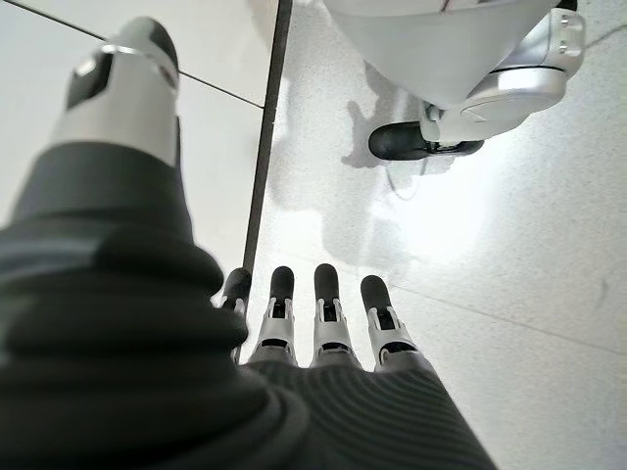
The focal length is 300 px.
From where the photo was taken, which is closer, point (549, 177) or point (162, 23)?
point (162, 23)

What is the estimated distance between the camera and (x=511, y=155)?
0.518 m

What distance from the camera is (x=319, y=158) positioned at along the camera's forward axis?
62.9 centimetres

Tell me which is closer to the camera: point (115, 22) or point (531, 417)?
point (115, 22)

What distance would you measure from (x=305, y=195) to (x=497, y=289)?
1.262ft

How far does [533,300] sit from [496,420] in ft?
0.778

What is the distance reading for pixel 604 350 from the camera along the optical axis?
51.7 centimetres

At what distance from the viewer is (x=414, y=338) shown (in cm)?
60.7

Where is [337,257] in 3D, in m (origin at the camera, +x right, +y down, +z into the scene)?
(0.093, 0.082, 0.642)

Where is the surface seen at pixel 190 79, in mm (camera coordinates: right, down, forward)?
(-134, -182, 413)

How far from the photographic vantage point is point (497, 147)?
524 mm

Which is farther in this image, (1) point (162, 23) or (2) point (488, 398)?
(2) point (488, 398)

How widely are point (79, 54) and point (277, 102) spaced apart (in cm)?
40.1

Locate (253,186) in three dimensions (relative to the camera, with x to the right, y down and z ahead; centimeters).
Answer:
(-8.3, -6.6, 64.8)

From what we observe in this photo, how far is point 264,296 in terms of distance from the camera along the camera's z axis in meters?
0.711

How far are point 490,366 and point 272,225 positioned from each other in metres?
0.484

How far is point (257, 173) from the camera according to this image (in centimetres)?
64.6

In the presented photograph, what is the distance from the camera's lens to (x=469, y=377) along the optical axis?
1.919 ft

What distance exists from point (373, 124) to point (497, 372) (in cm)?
50.1

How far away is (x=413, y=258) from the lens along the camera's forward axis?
1.939ft

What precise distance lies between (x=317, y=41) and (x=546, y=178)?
0.460 metres
